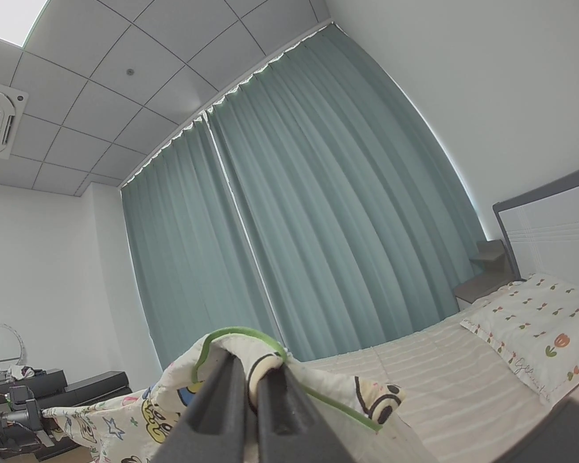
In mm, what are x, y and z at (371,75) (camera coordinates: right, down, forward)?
(712, -1244, 1629)

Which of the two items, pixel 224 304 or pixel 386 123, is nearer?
pixel 386 123

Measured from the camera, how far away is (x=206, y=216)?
2.075 metres

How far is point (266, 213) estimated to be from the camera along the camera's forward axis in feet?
6.146

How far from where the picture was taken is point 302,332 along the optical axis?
1709 millimetres

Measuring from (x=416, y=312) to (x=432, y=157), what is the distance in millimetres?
1056

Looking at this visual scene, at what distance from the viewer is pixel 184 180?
221.8 centimetres

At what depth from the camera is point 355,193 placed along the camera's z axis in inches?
65.08

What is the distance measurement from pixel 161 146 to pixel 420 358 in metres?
3.009

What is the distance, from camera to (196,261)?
2.093m

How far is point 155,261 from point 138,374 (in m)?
1.316

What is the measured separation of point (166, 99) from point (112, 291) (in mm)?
2168

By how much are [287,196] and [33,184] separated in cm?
305.5

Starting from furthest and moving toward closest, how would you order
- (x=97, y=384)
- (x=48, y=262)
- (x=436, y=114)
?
(x=48, y=262) > (x=97, y=384) > (x=436, y=114)

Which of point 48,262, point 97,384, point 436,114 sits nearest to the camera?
point 436,114

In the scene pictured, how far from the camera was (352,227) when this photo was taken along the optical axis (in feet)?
5.408

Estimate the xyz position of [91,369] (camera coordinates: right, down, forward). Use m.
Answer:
(-2.120, 1.595, 1.721)

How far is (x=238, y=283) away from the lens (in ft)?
6.245

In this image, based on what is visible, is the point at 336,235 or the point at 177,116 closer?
the point at 336,235

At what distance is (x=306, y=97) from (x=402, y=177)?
102.8 centimetres

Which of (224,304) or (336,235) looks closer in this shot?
(336,235)

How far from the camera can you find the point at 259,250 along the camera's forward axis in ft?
6.163

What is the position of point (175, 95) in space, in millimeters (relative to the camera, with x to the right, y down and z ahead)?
(-1067, -1352, 1847)
